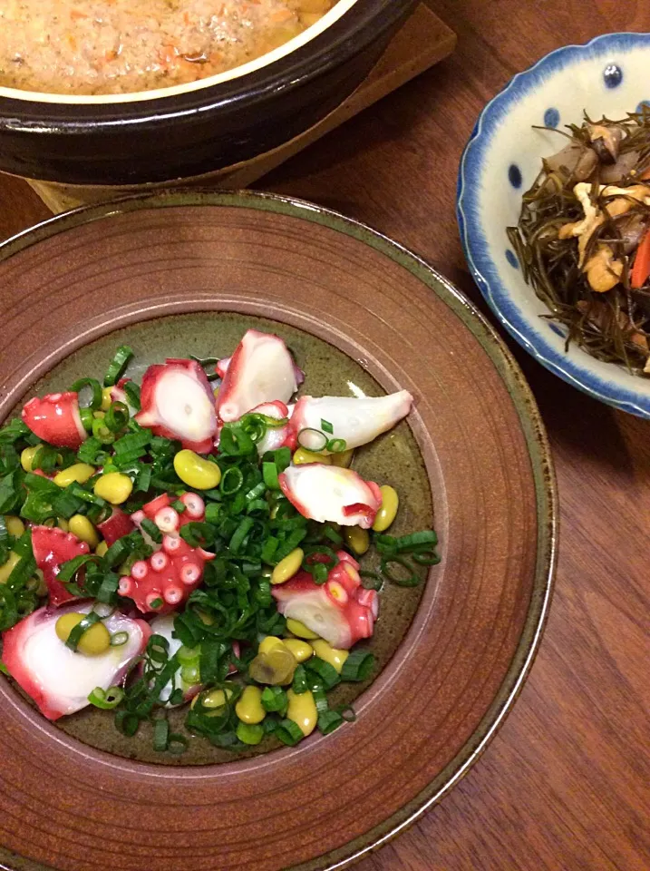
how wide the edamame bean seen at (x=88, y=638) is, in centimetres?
Approximately 1.0 centimetres.

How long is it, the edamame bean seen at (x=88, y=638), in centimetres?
Roughly 1.6 centimetres at its longest.

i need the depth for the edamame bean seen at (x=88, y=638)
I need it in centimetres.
About 28.5 centimetres.

